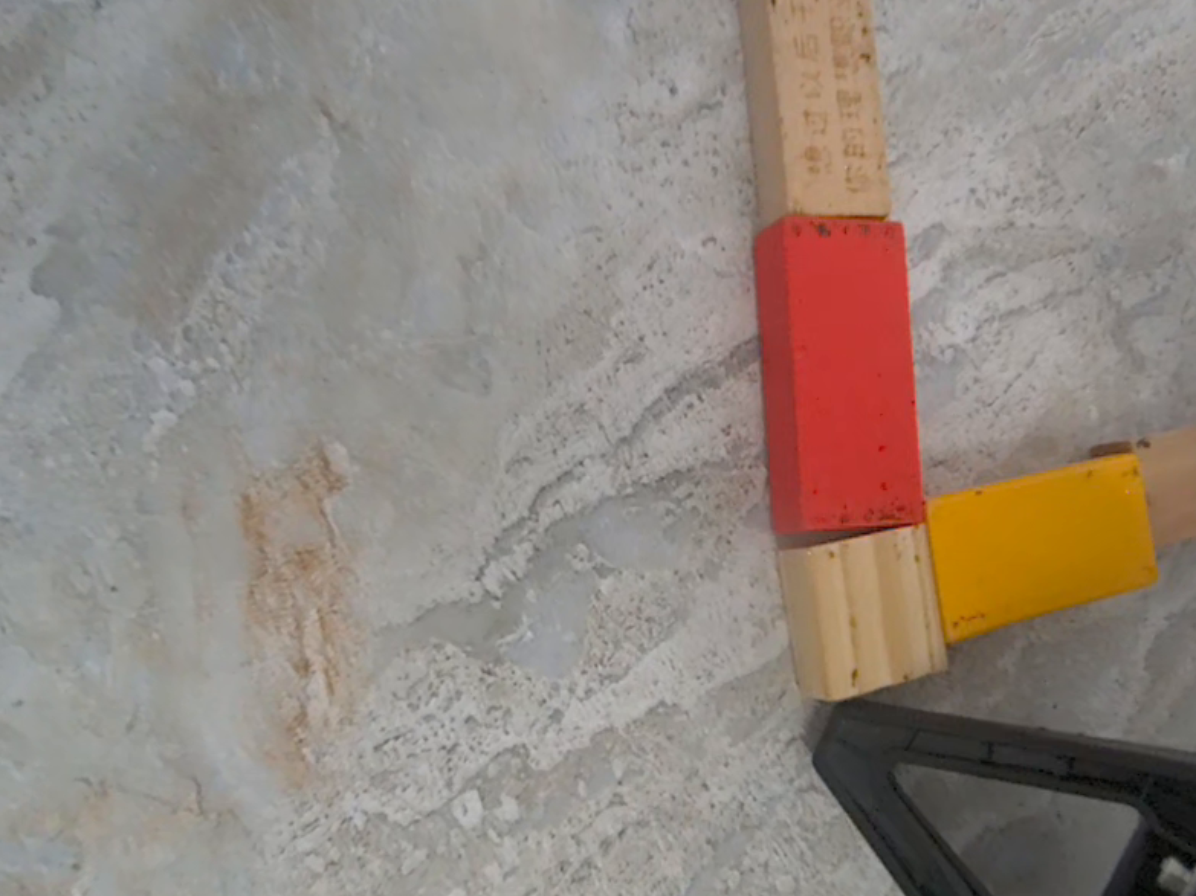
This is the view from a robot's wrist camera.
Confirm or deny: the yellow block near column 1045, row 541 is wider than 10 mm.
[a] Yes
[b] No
a
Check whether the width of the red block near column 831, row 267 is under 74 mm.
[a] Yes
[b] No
a
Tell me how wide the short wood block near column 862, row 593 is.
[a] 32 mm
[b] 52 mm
a
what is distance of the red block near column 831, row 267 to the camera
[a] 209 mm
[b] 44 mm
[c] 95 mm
a
